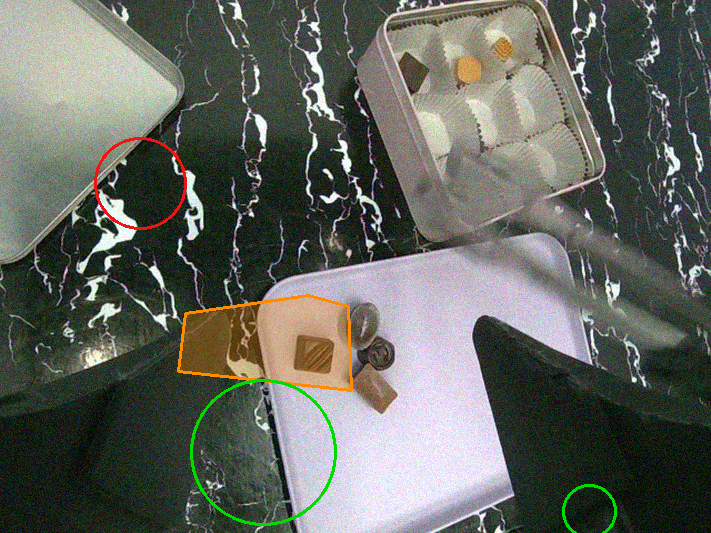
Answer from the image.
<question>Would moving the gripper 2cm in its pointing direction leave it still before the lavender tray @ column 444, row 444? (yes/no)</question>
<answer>yes</answer>
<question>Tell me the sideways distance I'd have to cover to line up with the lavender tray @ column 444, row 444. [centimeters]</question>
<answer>right: 7.6</answer>
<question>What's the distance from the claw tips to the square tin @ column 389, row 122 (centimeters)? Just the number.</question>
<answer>26.0</answer>
